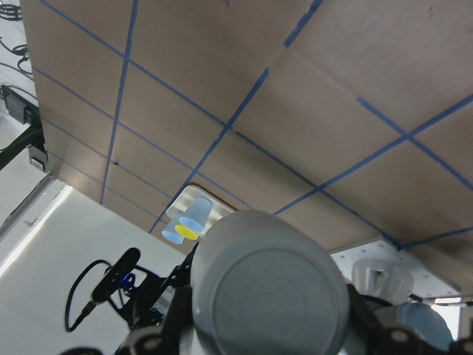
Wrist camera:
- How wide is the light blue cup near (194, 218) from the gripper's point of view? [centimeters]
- about 6.3 cm
